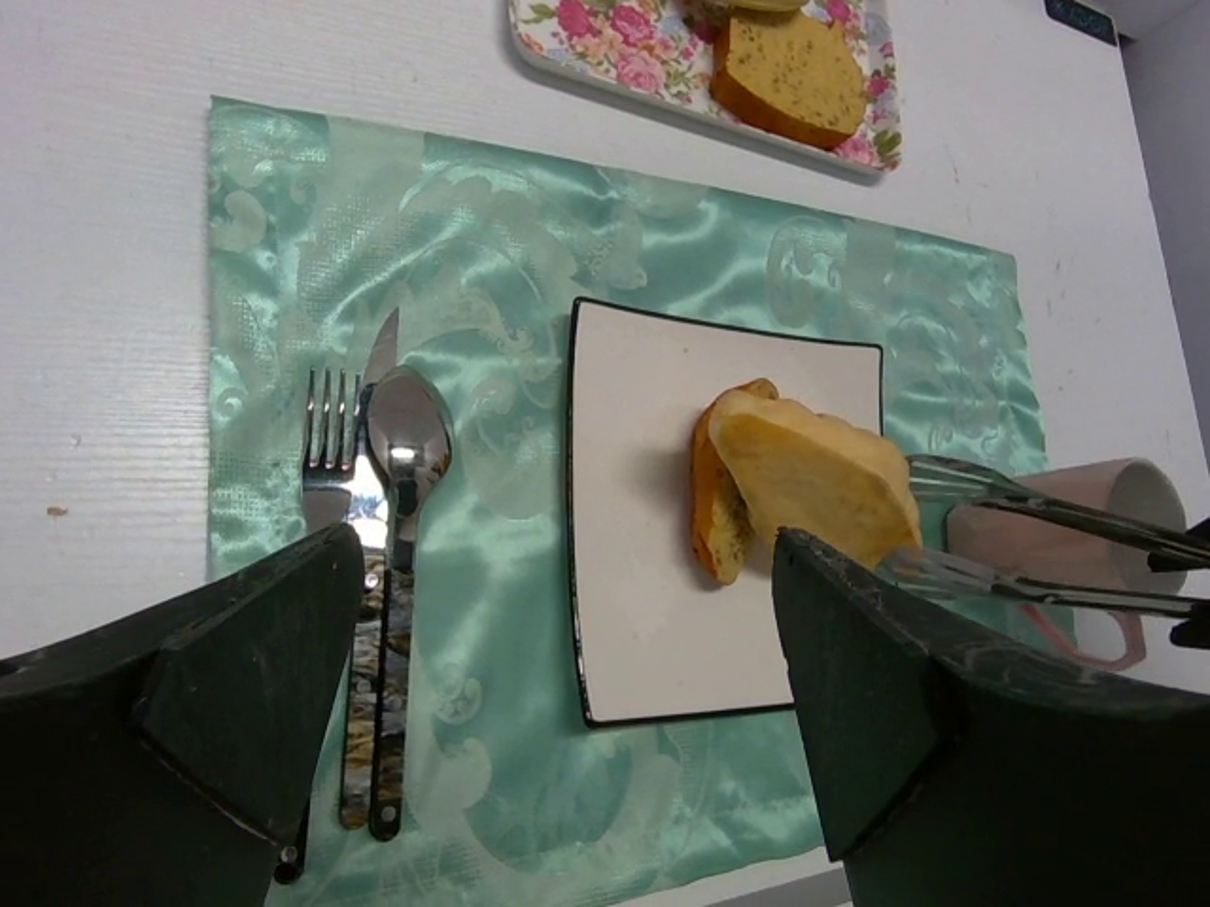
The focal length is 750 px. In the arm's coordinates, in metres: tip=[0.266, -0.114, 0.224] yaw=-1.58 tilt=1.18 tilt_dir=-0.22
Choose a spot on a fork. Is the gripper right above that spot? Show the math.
Fork: pixel (331, 426)
Spot straight below the gripper: (371, 598)
Gap right in the picture ~ -0.024 m
Gap up in the picture ~ 0.076 m
Picture right, in the arm's axes = (cos(yaw), sin(yaw)) = (cos(-1.58), sin(-1.58)) = (-0.009, -1.000)
Picture up, in the arm's axes = (-sin(yaw), cos(yaw)) = (1.000, -0.009)
Move = gap right * picture right + gap up * picture up = -0.024 * (-0.009, -1.000) + 0.076 * (1.000, -0.009) = (0.076, 0.023) m
Goal = tip + move = (0.266, -0.114) + (0.076, 0.023) = (0.342, -0.091) m
Length of the move = sqrt(0.076**2 + 0.023**2) = 0.079 m
Lined up (within 0.02 m)? 0.079 >= 0.02, so no
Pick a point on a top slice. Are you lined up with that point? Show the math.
Top slice: pixel (813, 482)
Spot straight below the gripper: (371, 598)
Gap right in the picture ~ 0.186 m
Gap up in the picture ~ 0.056 m
Picture right, in the arm's axes = (cos(yaw), sin(yaw)) = (cos(-1.58), sin(-1.58)) = (-0.009, -1.000)
Picture up, in the arm's axes = (-sin(yaw), cos(yaw)) = (1.000, -0.009)
Move = gap right * picture right + gap up * picture up = 0.186 * (-0.009, -1.000) + 0.056 * (1.000, -0.009) = (0.054, -0.187) m
Goal = tip + move = (0.266, -0.114) + (0.054, -0.187) = (0.320, -0.301) m
Length of the move = sqrt(0.054**2 + (-0.187)**2) = 0.195 m
Lined up (within 0.02 m)? 0.195 >= 0.02, so no
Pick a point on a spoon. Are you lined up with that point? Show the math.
Spoon: pixel (407, 454)
Spot straight below the gripper: (371, 598)
Gap right in the picture ~ 0.010 m
Gap up in the picture ~ 0.066 m
Picture right, in the arm's axes = (cos(yaw), sin(yaw)) = (cos(-1.58), sin(-1.58)) = (-0.009, -1.000)
Picture up, in the arm's axes = (-sin(yaw), cos(yaw)) = (1.000, -0.009)
Move = gap right * picture right + gap up * picture up = 0.010 * (-0.009, -1.000) + 0.066 * (1.000, -0.009) = (0.066, -0.011) m
Goal = tip + move = (0.266, -0.114) + (0.066, -0.011) = (0.332, -0.125) m
Length of the move = sqrt(0.066**2 + (-0.011)**2) = 0.067 m
Lined up (within 0.02 m)? 0.067 >= 0.02, so no
